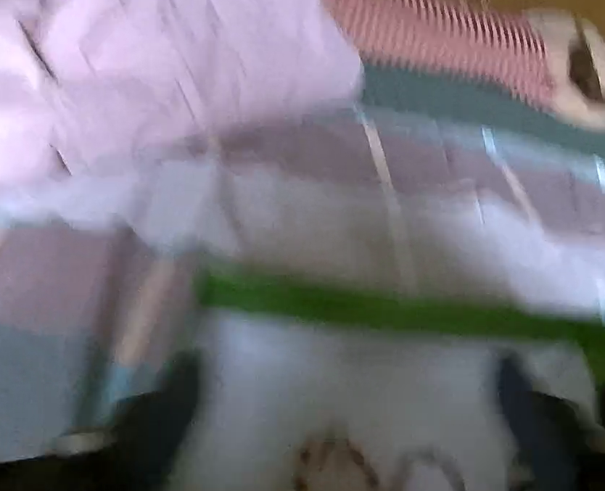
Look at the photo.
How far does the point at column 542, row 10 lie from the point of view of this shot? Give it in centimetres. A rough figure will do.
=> It's about 97 centimetres away.
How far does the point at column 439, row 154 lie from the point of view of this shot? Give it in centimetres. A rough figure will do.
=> It's about 57 centimetres away.
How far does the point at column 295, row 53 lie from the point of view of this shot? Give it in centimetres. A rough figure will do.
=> It's about 53 centimetres away.
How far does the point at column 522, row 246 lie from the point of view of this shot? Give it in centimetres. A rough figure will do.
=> It's about 42 centimetres away.
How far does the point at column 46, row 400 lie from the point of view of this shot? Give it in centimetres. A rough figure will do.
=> It's about 24 centimetres away.
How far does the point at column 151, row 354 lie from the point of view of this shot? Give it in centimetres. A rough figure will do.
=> It's about 29 centimetres away.
